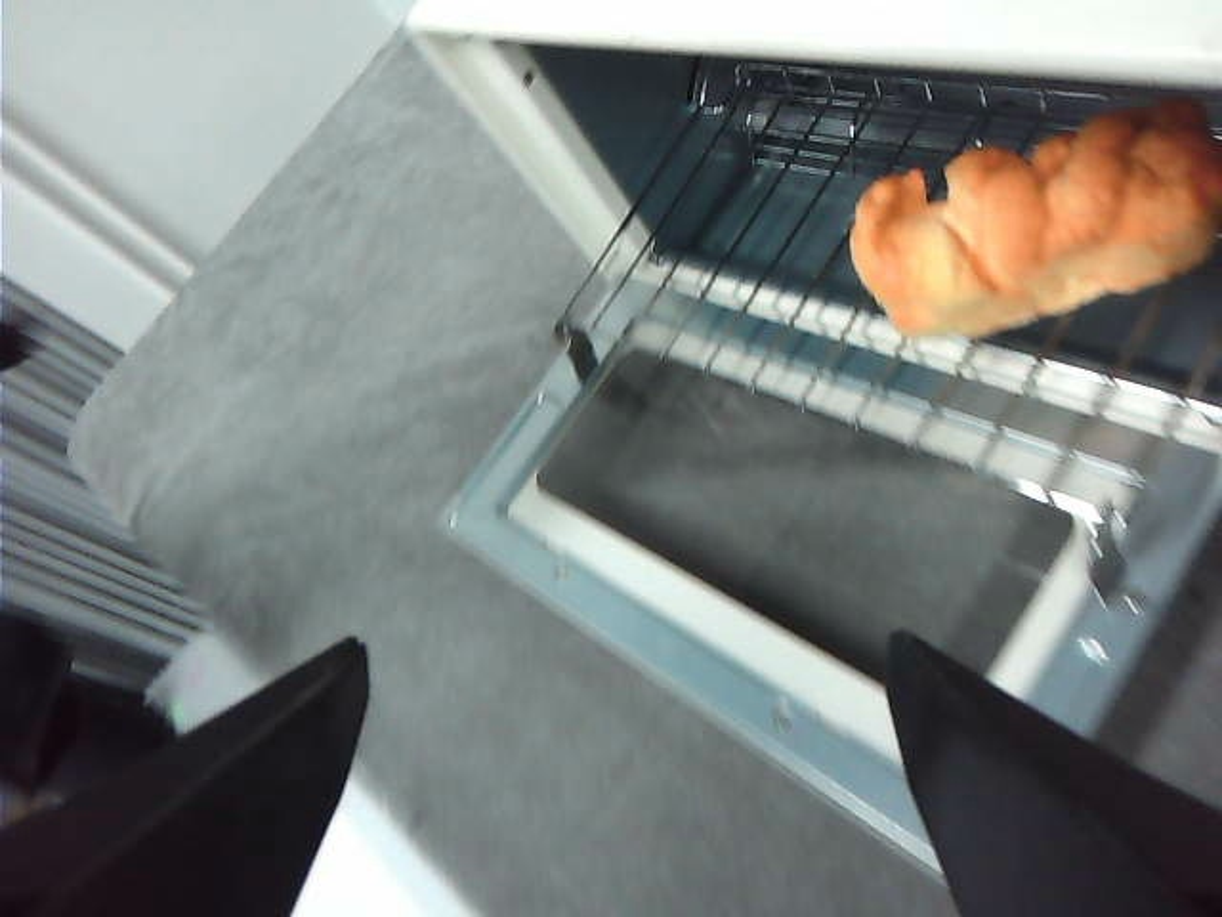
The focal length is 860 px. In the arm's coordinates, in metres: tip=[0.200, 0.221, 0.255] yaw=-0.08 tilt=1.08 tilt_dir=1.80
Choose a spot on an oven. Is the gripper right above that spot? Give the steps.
Oven: at (749, 482)
Spot straight below the gripper: (974, 906)
Error right in the image ≈ -0.058 m
Error up in the image ≈ 0.180 m
Image right, in the arm's axes = (cos(yaw), sin(yaw)) = (cos(-0.08), sin(-0.08)) = (0.997, -0.080)
Image up, in the arm's axes = (-sin(yaw), cos(yaw)) = (0.080, 0.997)
Move = error right * image right + error up * image up = -0.058 * (0.997, -0.080) + 0.180 * (0.080, 0.997) = (-0.043, 0.184) m
Goal = tip + move = (0.200, 0.221) + (-0.043, 0.184) = (0.157, 0.405) m
Distance to move = sqrt((-0.043)^2 + 0.184^2) = 0.189 m
Lined up (within 0.02 m)? 0.189 >= 0.02, so no
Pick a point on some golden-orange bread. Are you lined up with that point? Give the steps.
Golden-orange bread: at (1114, 205)
Spot straight below the gripper: (974, 906)
Error right in the image ≈ 0.100 m
Error up in the image ≈ 0.156 m
Image right, in the arm's axes = (cos(yaw), sin(yaw)) = (cos(-0.08), sin(-0.08)) = (0.997, -0.080)
Image up, in the arm's axes = (-sin(yaw), cos(yaw)) = (0.080, 0.997)
Move = error right * image right + error up * image up = 0.100 * (0.997, -0.080) + 0.156 * (0.080, 0.997) = (0.112, 0.148) m
Goal = tip + move = (0.200, 0.221) + (0.112, 0.148) = (0.312, 0.369) m
Distance to move = sqrt(0.112^2 + 0.148^2) = 0.186 m
Lined up (within 0.02 m)? 0.186 >= 0.02, so no
